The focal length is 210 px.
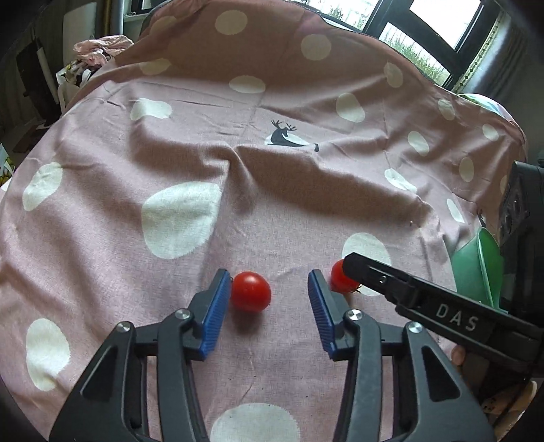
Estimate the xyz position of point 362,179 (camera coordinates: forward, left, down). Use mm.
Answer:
(214, -100, -49)

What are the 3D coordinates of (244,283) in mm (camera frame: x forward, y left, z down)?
(131, 18, 39)

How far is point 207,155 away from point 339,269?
147 millimetres

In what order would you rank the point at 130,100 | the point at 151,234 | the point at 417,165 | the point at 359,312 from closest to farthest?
1. the point at 359,312
2. the point at 151,234
3. the point at 130,100
4. the point at 417,165

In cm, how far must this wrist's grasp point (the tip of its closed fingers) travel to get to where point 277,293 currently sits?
3.4

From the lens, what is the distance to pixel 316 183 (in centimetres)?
20.5

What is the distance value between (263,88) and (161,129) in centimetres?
22.4

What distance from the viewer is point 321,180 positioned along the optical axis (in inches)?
8.06

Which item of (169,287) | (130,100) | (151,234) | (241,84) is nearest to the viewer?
(169,287)

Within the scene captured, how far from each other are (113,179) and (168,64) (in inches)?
12.40

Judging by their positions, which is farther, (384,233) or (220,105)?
(220,105)

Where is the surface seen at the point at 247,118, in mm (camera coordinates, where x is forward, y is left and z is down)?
(265, 36, -146)

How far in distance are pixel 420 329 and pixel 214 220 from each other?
5.39 inches

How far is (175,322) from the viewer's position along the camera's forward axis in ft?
0.23

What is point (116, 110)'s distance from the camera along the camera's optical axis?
0.671 feet

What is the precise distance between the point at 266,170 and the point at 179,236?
0.10 metres

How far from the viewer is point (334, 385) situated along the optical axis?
0.406 feet

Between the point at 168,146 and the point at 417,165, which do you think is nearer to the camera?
the point at 168,146

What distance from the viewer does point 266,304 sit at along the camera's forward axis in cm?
13.6

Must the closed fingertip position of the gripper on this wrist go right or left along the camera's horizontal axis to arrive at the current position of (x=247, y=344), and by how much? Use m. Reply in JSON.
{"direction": "left", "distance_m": 0.018}

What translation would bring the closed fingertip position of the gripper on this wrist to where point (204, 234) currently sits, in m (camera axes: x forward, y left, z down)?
(0.002, 0.045, -0.027)

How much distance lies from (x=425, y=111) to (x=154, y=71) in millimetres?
630

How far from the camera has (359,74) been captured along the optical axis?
341mm

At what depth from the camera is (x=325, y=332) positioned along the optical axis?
0.08 m

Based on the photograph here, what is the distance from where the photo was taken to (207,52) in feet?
0.99

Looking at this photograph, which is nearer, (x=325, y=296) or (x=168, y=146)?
(x=325, y=296)

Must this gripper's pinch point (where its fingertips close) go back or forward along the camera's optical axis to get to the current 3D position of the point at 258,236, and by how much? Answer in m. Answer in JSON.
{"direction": "forward", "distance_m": 0.049}
